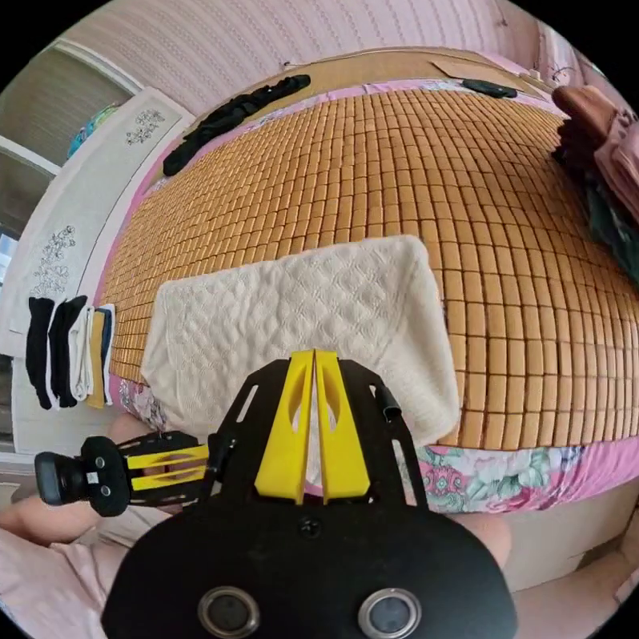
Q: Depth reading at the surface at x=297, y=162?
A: about 40.9 cm
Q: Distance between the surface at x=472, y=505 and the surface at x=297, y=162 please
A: about 61.9 cm
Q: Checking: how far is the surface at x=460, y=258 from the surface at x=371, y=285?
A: about 12.6 cm
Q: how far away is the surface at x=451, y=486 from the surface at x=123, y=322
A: about 80.2 cm
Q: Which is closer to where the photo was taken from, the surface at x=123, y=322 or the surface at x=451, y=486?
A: the surface at x=451, y=486
